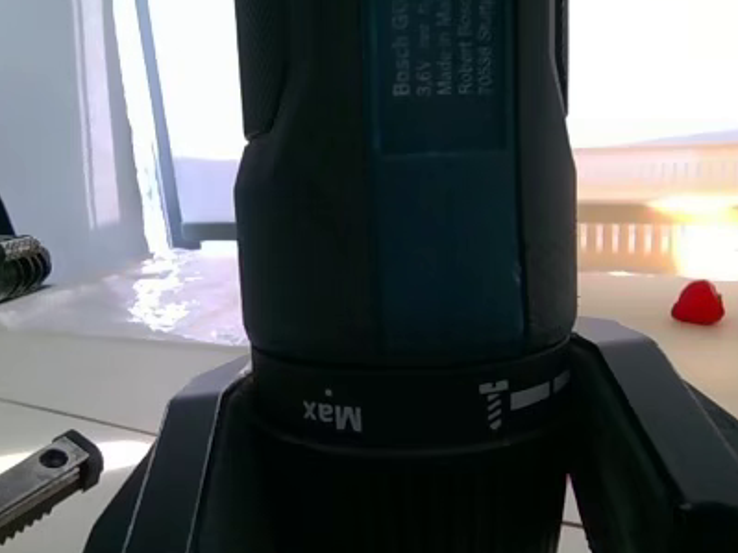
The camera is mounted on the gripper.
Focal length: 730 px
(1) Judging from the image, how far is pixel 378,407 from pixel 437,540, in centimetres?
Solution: 1.6 cm
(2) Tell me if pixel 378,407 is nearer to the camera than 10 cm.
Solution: Yep
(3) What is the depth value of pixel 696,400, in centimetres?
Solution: 7.0 cm
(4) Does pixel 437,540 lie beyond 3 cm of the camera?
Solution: Yep
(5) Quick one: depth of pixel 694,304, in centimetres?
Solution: 50.9 cm
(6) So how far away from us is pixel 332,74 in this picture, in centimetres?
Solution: 6.7 cm
